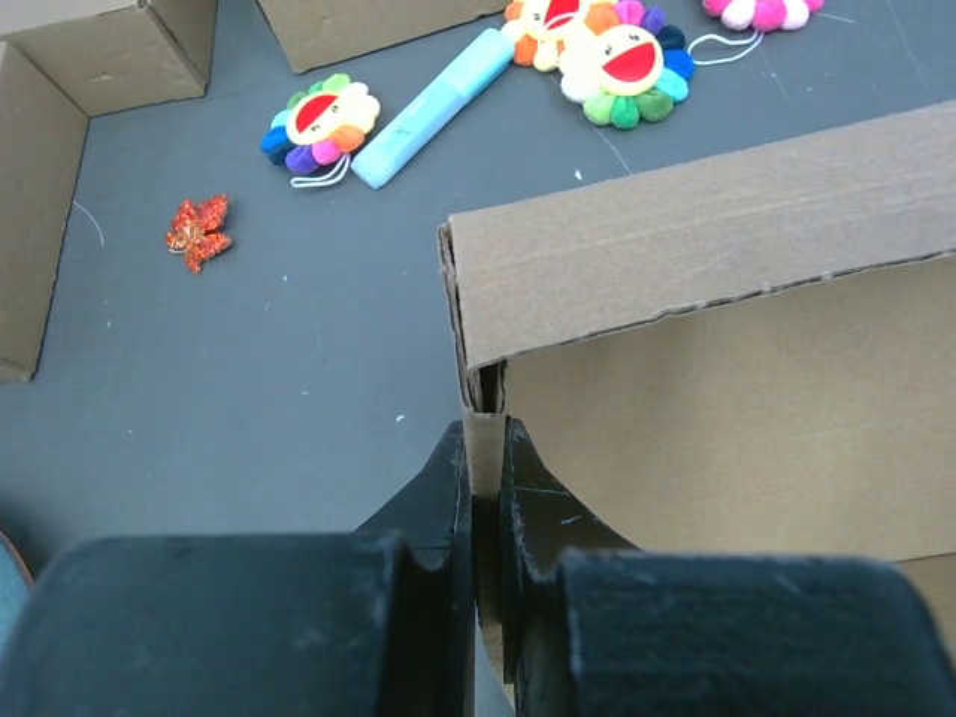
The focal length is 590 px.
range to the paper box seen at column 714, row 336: 6.5 in.
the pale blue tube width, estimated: 0.9 in.
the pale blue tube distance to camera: 13.0 in.
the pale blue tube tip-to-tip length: 4.6 in.
